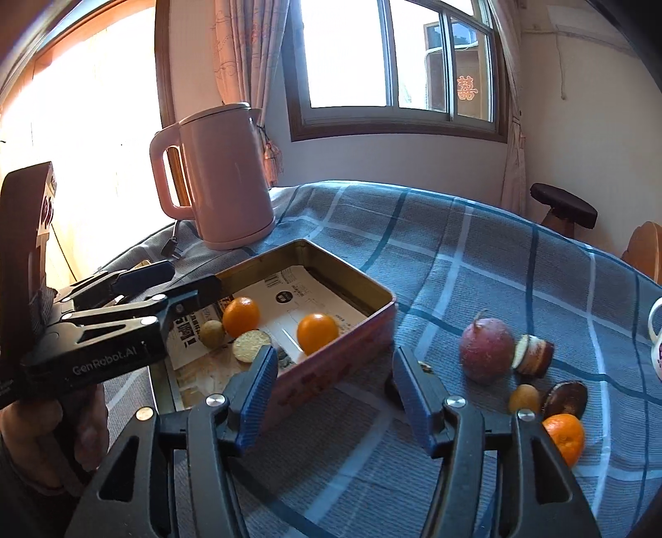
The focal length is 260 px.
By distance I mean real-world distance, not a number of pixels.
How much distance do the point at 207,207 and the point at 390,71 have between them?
1336 mm

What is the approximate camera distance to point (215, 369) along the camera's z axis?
202mm

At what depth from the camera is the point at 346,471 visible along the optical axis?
13.2 cm

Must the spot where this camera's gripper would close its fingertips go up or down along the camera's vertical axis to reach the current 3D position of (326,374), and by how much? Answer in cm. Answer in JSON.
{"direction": "down", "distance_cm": 2.7}

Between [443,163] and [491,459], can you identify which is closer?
[491,459]

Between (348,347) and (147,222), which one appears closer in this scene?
(348,347)

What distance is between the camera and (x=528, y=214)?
1767 millimetres

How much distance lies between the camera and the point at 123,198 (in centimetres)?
81.7

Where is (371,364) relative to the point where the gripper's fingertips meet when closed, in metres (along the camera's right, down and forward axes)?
(0.030, 0.030, 0.073)

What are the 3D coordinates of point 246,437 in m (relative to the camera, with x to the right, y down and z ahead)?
(-0.029, 0.050, 0.069)

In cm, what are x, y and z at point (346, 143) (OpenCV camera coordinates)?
(6.2, -69.0, 110.6)

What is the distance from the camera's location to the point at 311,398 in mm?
176

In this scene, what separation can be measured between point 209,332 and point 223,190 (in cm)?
23.6

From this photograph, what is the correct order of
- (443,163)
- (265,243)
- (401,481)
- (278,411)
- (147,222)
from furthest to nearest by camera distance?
1. (443,163)
2. (147,222)
3. (265,243)
4. (278,411)
5. (401,481)

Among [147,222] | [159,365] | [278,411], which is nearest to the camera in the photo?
[278,411]

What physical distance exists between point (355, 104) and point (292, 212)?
1.079 m

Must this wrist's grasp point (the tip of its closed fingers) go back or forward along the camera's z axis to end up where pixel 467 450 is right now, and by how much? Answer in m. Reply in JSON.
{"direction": "back", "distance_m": 0.077}

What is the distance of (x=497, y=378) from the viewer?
0.496 ft

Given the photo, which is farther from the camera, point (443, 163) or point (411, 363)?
point (443, 163)

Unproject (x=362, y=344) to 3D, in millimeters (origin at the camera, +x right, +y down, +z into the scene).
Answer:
(21, 44, 185)

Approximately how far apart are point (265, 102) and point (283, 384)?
1005 mm

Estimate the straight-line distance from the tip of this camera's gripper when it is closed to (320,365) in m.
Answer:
0.038

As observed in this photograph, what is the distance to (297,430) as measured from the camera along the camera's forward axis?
0.159 m

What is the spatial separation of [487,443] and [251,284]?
0.266 meters

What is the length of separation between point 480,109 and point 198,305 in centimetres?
230.7

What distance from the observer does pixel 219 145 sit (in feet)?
0.997

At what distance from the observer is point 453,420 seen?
6.8 centimetres
